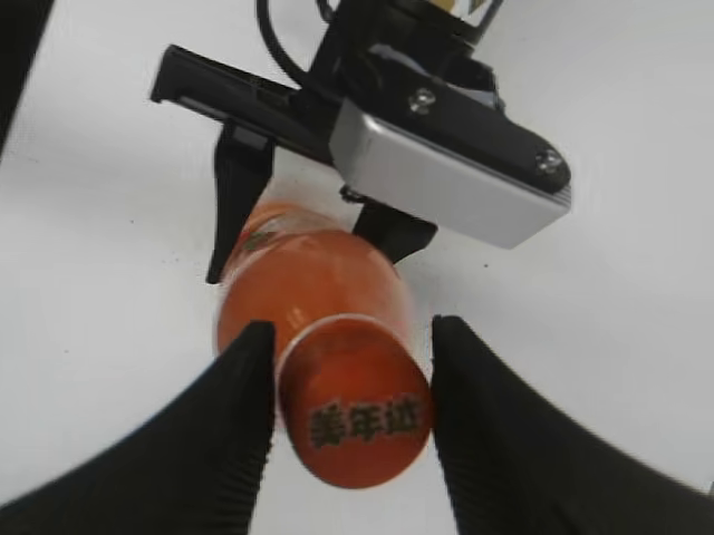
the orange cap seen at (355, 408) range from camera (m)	0.103
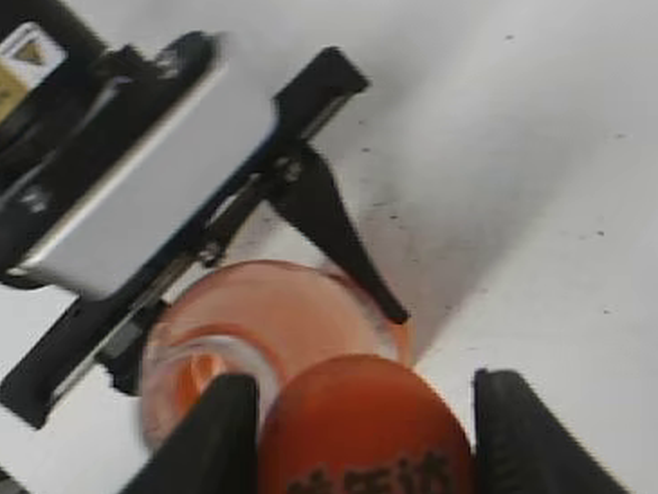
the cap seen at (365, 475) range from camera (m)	0.110
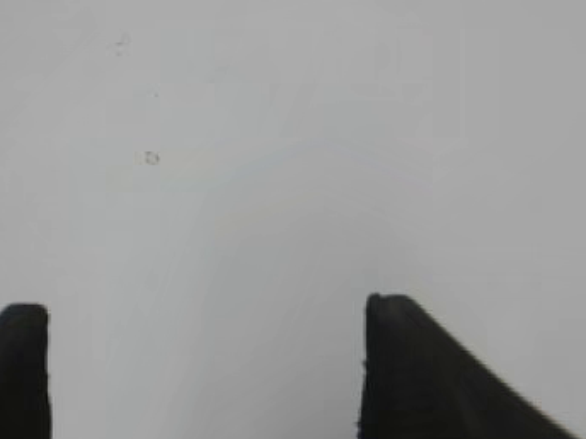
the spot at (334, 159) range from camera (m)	0.407
